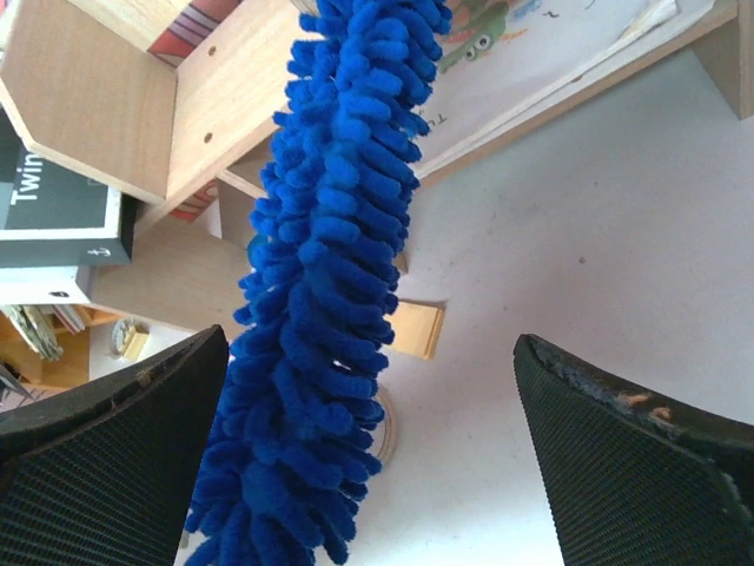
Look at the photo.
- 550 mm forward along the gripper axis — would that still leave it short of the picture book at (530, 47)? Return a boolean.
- false
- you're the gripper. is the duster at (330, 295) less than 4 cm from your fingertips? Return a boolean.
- true
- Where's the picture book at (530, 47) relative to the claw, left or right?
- For the picture book at (530, 47), it's right.
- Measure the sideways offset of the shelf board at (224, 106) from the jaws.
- For the shelf board at (224, 106): 11.0 cm to the left.
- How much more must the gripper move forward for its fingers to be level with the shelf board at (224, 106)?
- 23.3 cm.
